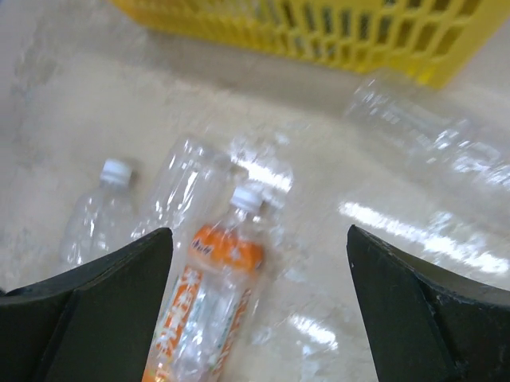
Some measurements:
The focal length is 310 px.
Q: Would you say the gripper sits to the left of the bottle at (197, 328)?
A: No
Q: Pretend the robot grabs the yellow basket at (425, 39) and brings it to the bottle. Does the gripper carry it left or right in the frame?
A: Left
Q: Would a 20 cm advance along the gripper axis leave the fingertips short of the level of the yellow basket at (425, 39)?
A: No
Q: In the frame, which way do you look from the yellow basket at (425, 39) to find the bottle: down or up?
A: Down
